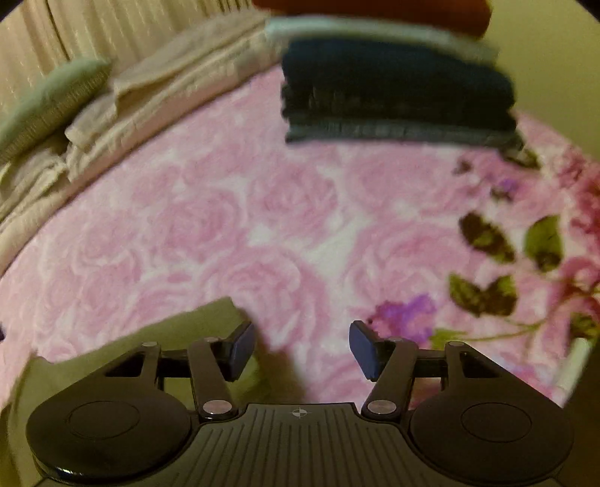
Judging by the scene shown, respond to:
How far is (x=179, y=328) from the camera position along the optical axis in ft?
0.617

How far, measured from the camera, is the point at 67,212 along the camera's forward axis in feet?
1.434

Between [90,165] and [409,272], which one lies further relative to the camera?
[90,165]

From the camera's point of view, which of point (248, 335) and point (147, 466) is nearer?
point (147, 466)

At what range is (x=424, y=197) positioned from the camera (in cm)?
24.2

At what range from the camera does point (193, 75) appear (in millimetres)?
494

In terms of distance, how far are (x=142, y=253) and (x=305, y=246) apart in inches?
7.61

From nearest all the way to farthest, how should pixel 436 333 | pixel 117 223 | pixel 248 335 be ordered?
1. pixel 248 335
2. pixel 436 333
3. pixel 117 223

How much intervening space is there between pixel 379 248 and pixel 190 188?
0.848 feet

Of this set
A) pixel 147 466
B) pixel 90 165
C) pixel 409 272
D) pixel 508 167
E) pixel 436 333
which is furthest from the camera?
pixel 90 165

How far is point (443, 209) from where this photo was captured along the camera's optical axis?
8.98 inches

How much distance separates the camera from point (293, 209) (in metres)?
0.271

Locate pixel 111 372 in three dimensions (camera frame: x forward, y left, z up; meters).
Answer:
(0.065, 0.057, -0.034)

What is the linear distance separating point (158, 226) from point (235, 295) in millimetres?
163

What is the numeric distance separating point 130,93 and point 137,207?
1.023 feet

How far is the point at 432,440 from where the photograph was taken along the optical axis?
43 millimetres

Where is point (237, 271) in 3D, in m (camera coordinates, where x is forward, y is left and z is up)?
(0.240, 0.054, -0.011)

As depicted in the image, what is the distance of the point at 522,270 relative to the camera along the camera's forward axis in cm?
17.3

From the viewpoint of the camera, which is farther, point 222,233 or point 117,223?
point 117,223

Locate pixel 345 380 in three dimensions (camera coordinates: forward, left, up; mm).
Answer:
(166, -29, -77)

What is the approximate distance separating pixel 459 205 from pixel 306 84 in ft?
0.718

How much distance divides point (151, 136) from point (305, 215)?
19.02 inches

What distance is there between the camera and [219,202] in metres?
0.307
